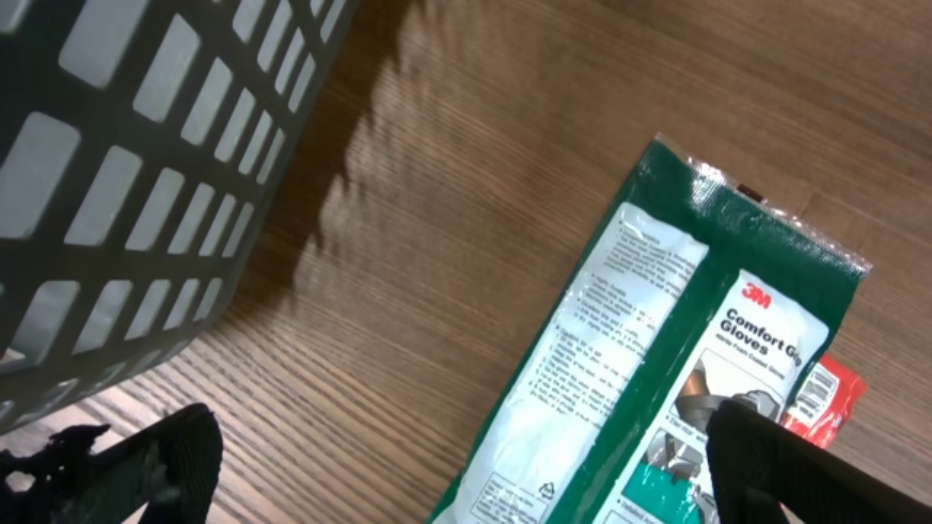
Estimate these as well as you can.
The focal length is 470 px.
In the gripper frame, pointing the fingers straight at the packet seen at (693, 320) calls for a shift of 11.8 cm right and 6.3 cm down.
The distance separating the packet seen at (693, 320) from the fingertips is 19.1 cm.
